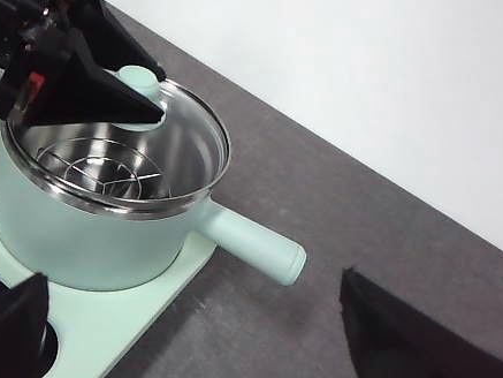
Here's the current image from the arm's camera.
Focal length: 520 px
(1) my fingertips and the small steamer at (86, 235), less than 310 millimetres apart? True or false?
Solution: True
(2) how far sideways is the lid at (208, 136) from the tool tip
(Unit: millimetres)
Solution: Right: 11 millimetres
(3) Moving forward 500 millimetres along where it's aimed, does the hand stay short of the lid at (208, 136)? True or false?
Solution: False
